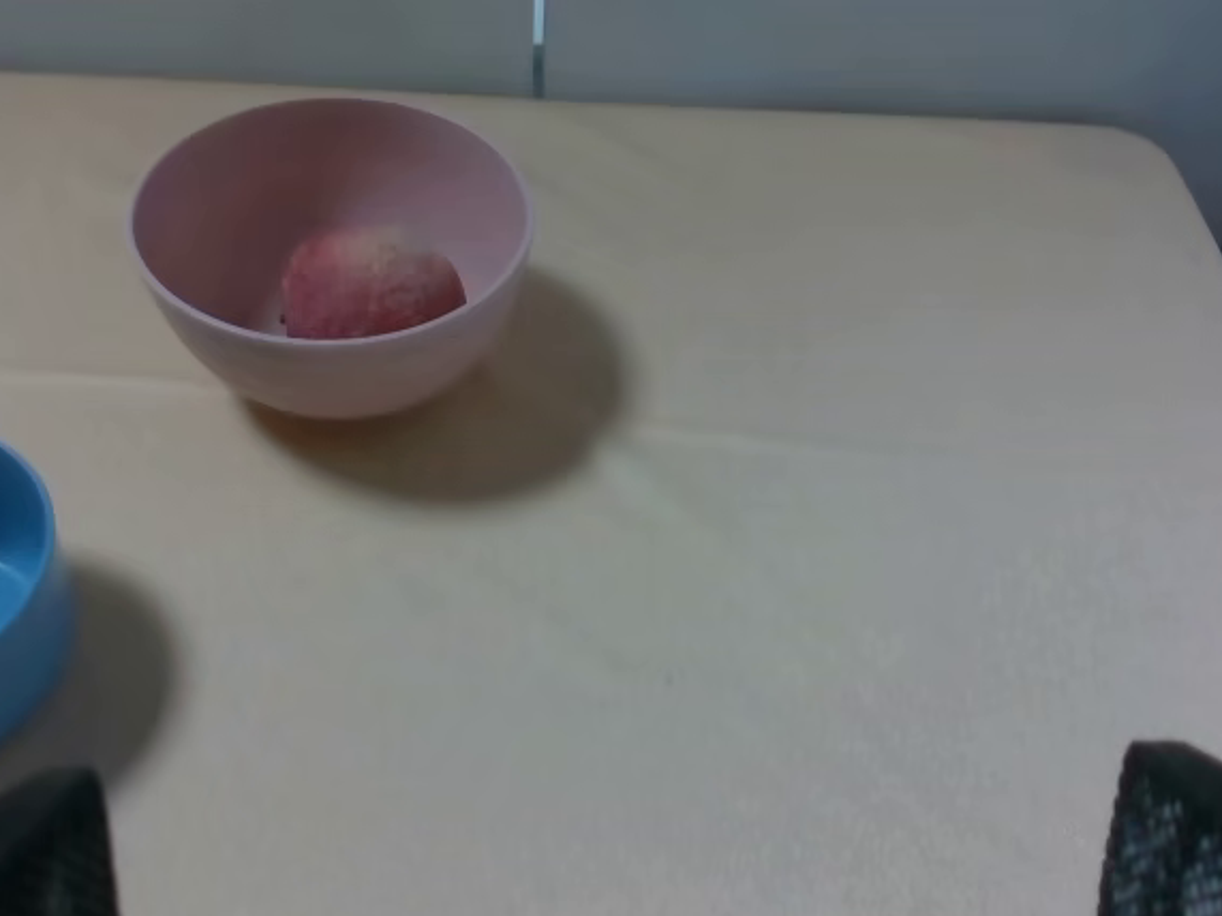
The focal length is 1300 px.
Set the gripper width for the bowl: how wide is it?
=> around 148 mm
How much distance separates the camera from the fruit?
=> around 477 mm
